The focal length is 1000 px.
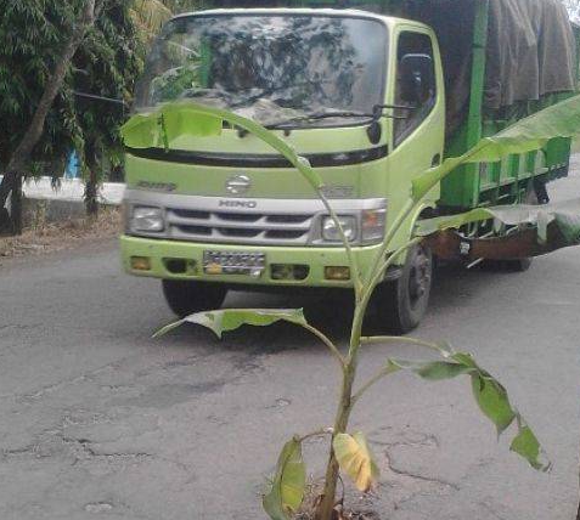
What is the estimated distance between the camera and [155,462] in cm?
495

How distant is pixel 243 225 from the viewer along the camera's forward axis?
6716mm

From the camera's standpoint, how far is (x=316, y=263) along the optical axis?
6.59 meters

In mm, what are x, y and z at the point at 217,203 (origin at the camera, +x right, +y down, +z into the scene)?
(-488, -379, 6723)

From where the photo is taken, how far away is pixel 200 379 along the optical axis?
20.8ft

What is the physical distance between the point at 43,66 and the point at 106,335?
5.53m

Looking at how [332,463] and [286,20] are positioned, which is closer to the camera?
[332,463]

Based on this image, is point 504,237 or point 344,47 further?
point 344,47

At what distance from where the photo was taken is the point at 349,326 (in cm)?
769

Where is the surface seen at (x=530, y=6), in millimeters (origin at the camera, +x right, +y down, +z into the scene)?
(2258, -2377, 9355)

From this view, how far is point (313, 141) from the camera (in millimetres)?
6525

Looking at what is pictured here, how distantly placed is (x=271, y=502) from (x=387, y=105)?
3.48 metres

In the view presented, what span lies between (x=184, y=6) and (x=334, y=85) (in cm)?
454

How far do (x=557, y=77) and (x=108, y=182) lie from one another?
11803 mm

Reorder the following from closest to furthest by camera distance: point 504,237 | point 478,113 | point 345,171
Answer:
point 504,237
point 345,171
point 478,113

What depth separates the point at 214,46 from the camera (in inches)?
286

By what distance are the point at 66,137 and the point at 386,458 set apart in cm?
894

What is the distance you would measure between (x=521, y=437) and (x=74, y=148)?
10.3 m

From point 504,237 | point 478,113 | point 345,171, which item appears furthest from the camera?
point 478,113

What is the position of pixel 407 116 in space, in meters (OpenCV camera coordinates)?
(0.83, -1.01, 7.04)

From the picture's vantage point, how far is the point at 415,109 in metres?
7.12

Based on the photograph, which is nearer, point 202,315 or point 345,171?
point 202,315

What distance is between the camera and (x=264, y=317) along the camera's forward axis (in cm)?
392
